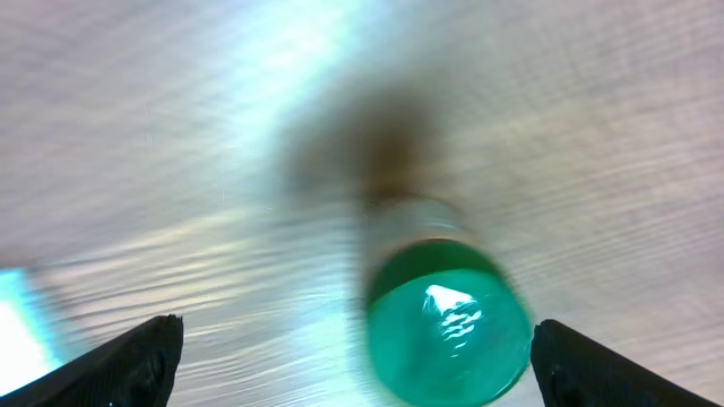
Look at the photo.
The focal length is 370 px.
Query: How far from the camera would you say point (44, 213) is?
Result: 21.0 cm
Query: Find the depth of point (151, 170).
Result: 20.2 cm
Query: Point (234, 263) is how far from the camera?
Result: 22.0 cm
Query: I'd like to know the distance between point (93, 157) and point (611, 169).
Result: 28.6 cm
